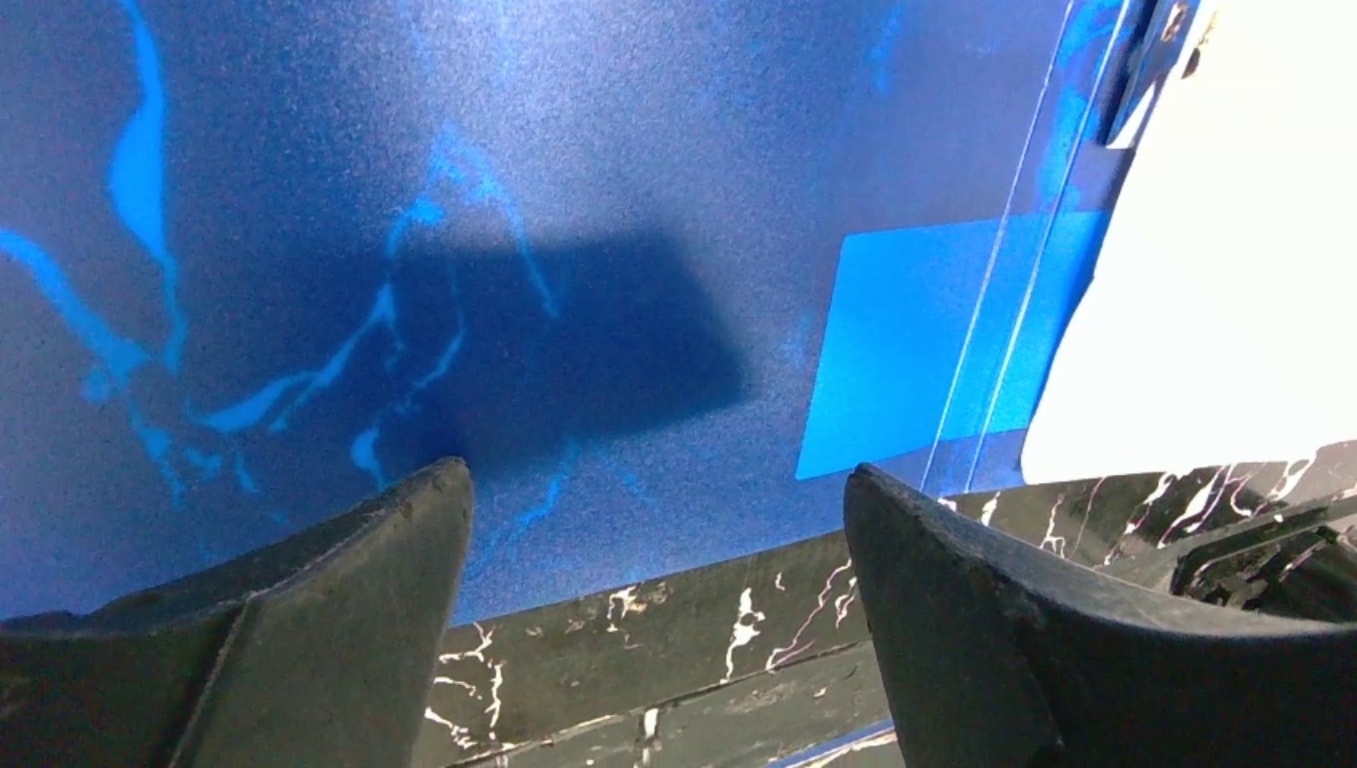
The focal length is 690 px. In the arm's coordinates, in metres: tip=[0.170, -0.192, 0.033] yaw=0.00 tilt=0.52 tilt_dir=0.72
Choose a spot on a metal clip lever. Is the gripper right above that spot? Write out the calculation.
Metal clip lever: at (1175, 39)
Spot straight below the gripper: (624, 428)
Gap right in the picture ≈ 0.142 m
Gap up in the picture ≈ 0.080 m
Picture right, in the arm's axes = (cos(yaw), sin(yaw)) = (cos(0.00), sin(0.00)) = (1.000, 0.000)
Picture up, in the arm's axes = (-sin(yaw), cos(yaw)) = (0.000, 1.000)
Move = gap right · picture right + gap up · picture up = 0.142 · (1.000, 0.000) + 0.080 · (0.000, 1.000) = (0.142, 0.080) m
New position = tip + move = (0.170, -0.192) + (0.142, 0.080) = (0.312, -0.112) m
Distance to move = √(0.142² + 0.080²) = 0.163 m
Lined up (within 0.02 m)? 0.163 ≥ 0.02, so no
